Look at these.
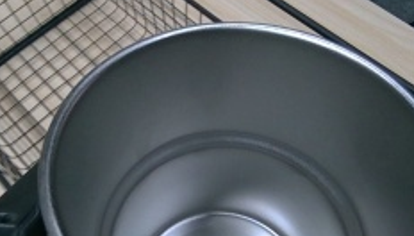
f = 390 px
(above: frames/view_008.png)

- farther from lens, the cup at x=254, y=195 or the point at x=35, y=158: point at x=35, y=158
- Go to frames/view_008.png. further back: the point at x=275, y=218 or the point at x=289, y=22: point at x=289, y=22
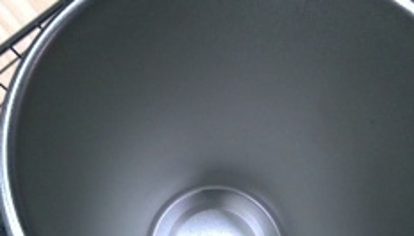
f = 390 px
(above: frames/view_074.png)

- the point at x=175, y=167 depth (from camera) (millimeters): 123
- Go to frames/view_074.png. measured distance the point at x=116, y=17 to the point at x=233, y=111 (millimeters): 43
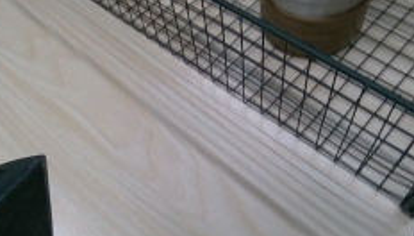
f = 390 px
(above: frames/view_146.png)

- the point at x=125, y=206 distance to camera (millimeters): 219
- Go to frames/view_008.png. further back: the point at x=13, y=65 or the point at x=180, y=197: point at x=13, y=65
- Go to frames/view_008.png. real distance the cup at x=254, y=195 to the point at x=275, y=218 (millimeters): 11
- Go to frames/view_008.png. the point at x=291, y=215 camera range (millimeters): 126
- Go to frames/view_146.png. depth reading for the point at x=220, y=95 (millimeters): 255
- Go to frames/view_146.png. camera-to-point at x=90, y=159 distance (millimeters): 239
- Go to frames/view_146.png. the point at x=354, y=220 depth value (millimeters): 202
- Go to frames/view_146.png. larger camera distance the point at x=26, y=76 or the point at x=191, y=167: point at x=26, y=76
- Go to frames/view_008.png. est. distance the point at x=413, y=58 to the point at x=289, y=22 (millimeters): 100
